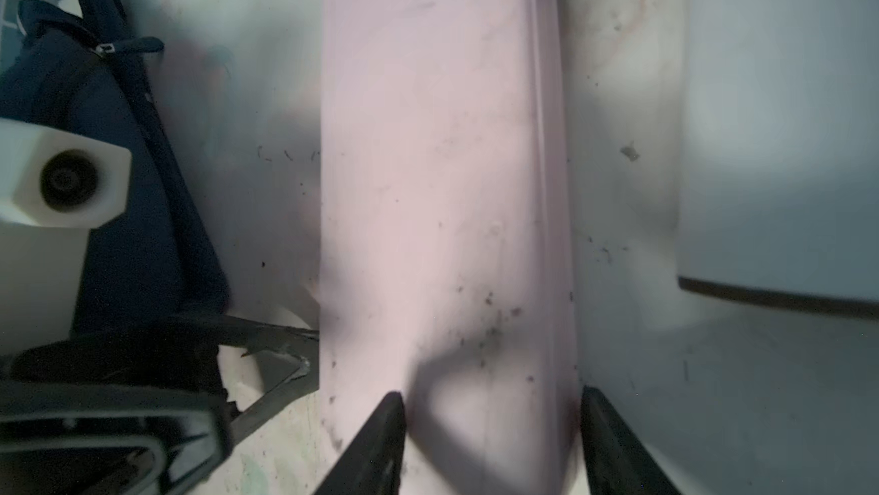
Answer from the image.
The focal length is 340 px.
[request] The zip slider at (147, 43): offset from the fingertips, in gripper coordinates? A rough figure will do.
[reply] Left 28cm, up 8cm, forward 25cm
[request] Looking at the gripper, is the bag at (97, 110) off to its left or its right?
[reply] Left
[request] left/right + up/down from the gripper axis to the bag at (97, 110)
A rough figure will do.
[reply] Left 27cm, up 4cm
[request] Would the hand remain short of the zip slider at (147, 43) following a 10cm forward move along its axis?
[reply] Yes
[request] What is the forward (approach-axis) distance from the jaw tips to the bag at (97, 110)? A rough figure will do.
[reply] 18cm
